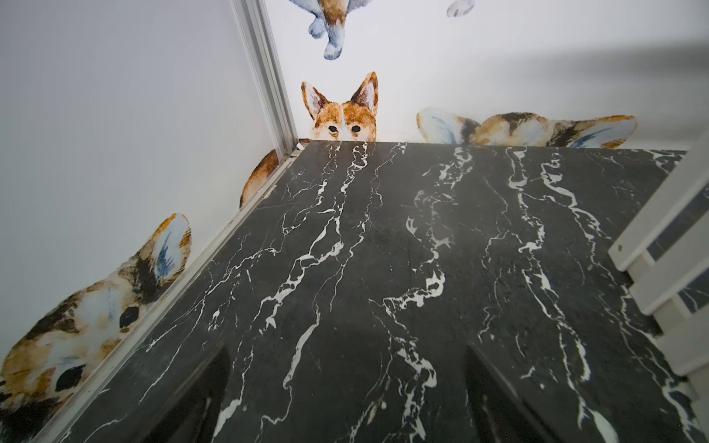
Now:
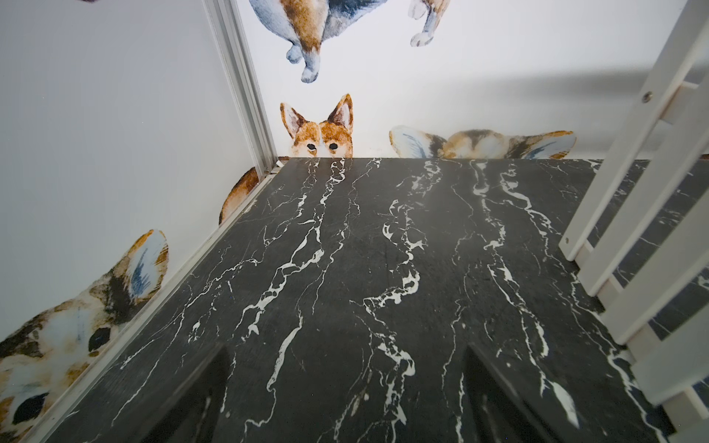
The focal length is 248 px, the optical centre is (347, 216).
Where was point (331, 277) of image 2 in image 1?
[350, 273]
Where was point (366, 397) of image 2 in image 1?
[383, 405]
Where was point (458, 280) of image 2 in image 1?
[487, 285]
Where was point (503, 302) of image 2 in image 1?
[539, 314]
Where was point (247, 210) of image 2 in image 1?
[267, 195]
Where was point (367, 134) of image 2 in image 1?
[392, 116]
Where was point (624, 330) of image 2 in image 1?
[687, 360]
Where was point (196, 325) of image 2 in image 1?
[216, 313]
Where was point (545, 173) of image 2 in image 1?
[595, 165]
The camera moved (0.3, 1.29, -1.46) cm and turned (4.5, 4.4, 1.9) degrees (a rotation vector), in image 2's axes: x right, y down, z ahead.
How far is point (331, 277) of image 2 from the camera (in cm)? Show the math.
In image 1: (350, 273)
Lens distortion: small
Corrected for the turn = (350, 273) rotated by (-4.5, -4.4, -1.9) degrees = (333, 294)
Disparity in y = 294 - 277 = 17 px
Pixels from centre = 294 - 216 = 78 px
Depth = (focal length · move down - pixels from centre · move ahead) / disparity = (248 · 1.29 - 78 · (-1.46)) / 17 = (319.92 - (-113.88)) / 17 = 433.8 / 17 = 25.5 cm
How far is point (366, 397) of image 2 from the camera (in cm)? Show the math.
In image 1: (383, 405)
Lens distortion: small, but non-square pixels can throw off triangulation
Depth ≈ 17.3 cm
